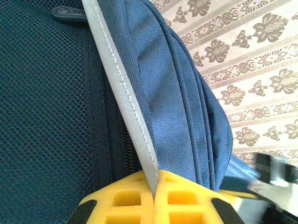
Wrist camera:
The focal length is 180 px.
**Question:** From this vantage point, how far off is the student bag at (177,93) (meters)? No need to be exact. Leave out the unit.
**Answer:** 0.13

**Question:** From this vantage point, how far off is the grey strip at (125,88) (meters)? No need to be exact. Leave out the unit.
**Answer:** 0.08

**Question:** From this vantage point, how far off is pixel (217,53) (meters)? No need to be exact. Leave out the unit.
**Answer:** 0.53

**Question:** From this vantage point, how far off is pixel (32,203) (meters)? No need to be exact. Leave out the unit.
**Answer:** 0.08

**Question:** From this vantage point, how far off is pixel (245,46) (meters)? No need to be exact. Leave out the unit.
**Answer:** 0.48

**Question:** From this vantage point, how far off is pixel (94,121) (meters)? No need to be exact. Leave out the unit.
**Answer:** 0.10

